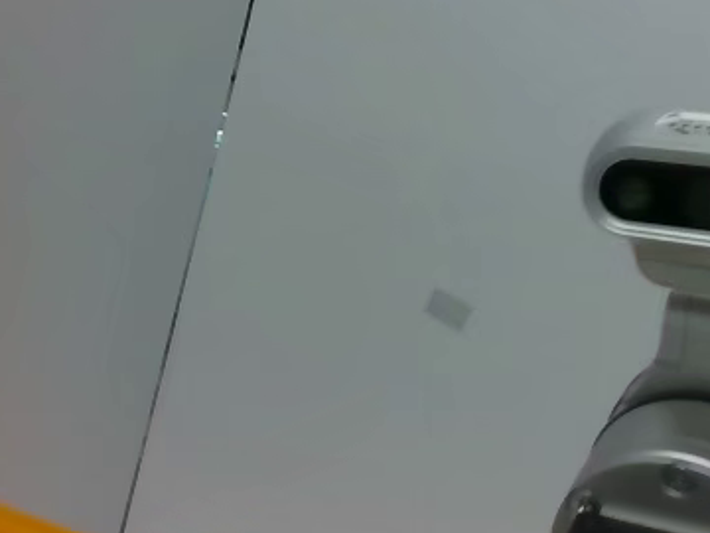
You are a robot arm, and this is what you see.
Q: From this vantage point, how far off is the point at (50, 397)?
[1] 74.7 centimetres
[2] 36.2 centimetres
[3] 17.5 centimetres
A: 1
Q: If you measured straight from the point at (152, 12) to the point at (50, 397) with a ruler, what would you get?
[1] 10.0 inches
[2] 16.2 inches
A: 1
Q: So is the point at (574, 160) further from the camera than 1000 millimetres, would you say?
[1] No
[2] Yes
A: 1
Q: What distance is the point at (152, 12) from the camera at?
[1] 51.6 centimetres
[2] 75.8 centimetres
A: 2
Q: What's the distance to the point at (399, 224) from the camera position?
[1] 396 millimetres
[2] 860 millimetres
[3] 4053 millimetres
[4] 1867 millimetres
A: 2
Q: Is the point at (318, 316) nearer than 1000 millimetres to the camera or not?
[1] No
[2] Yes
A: 2
